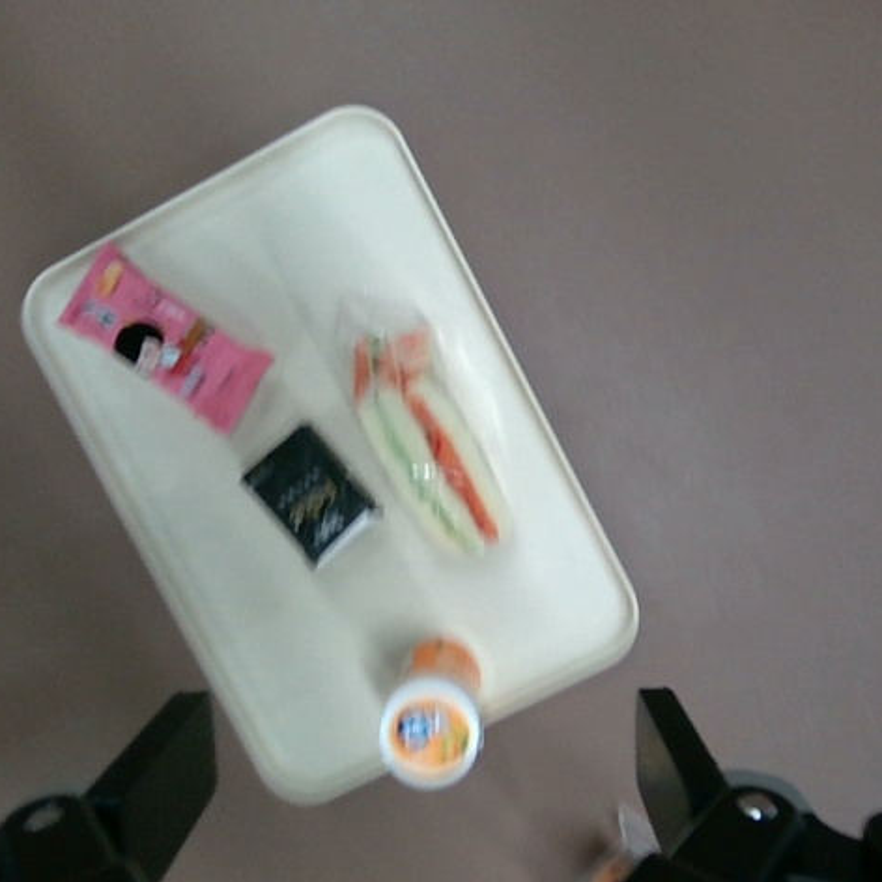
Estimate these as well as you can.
Query: If you widened the canvas to add room next to the small black packet seen at x=305, y=484 on the side away from the pink snack packet seen at x=118, y=307, which edge would you extend, right or left?
Result: right
Query: To grab the small black packet seen at x=305, y=484 from the side while staying clear of the pink snack packet seen at x=118, y=307, approach from its left or right side, camera's view?
Result: right
